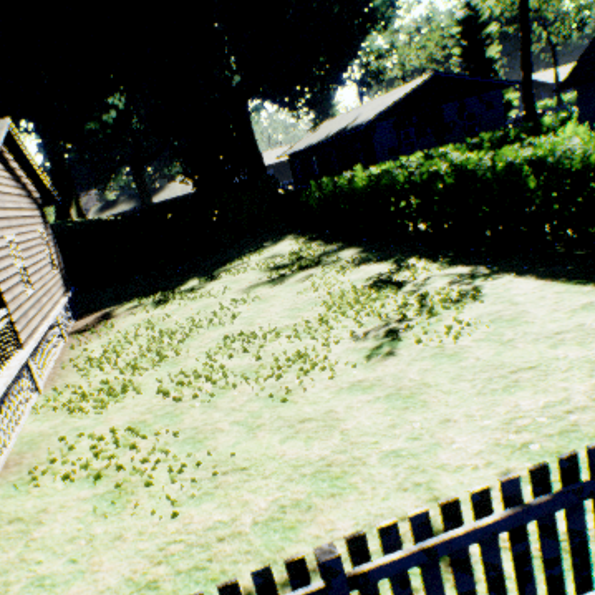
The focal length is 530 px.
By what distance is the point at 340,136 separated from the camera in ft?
134

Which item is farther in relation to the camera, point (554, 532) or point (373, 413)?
point (373, 413)

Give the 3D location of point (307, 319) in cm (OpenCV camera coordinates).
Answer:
(15, 53, 1204)

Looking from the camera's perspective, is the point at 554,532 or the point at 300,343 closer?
the point at 554,532

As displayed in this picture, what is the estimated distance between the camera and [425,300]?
445 inches

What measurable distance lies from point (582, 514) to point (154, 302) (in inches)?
631

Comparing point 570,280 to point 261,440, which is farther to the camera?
point 570,280

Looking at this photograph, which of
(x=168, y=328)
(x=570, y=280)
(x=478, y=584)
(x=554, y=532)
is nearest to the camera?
(x=554, y=532)

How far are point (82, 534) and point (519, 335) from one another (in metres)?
6.76

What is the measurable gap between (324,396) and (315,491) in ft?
7.63

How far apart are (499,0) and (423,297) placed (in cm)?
8016

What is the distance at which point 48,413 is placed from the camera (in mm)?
9851

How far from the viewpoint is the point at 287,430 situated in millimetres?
7116

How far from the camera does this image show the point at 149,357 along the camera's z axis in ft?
39.1

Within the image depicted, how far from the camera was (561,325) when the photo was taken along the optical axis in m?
8.55

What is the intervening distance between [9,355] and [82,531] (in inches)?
227

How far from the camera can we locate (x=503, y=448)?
5757mm

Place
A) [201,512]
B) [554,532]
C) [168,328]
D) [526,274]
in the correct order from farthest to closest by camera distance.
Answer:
1. [168,328]
2. [526,274]
3. [201,512]
4. [554,532]

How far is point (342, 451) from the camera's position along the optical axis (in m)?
6.31

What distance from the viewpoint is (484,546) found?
10.6ft

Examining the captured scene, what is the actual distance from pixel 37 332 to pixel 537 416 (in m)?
11.2

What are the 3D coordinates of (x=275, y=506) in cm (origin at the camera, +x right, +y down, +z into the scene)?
(-25, 222, 552)

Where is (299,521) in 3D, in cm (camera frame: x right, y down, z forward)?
(-1, 224, 521)
